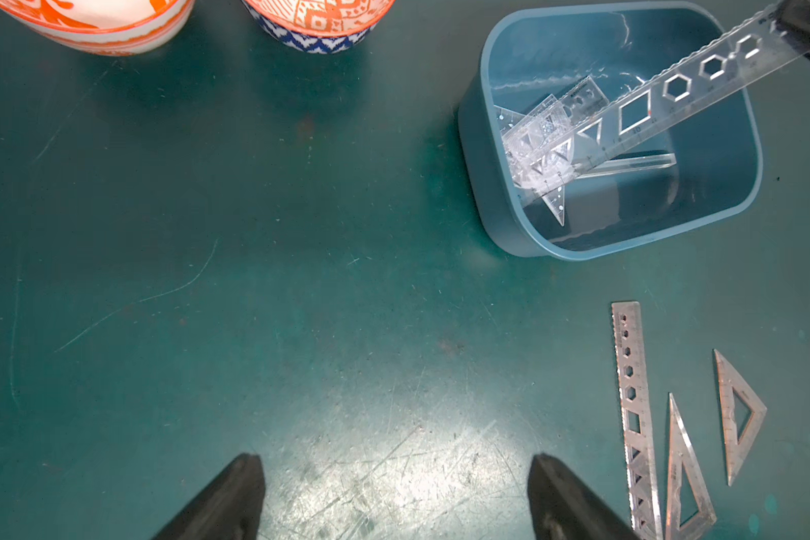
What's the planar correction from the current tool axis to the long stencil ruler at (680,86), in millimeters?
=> Go 171 millimeters right and 95 millimeters up.
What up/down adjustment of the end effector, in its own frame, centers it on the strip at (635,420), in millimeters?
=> The gripper should go 151 millimeters down.
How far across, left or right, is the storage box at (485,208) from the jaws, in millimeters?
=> From here, 68 millimeters right.
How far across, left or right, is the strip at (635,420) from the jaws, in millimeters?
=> From here, 212 millimeters right.
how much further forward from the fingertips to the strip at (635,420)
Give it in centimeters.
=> Looks like 15.8 centimeters.
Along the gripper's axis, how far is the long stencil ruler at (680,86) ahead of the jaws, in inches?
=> Roughly 6.8 inches ahead of the tips.
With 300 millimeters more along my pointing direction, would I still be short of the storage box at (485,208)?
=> No
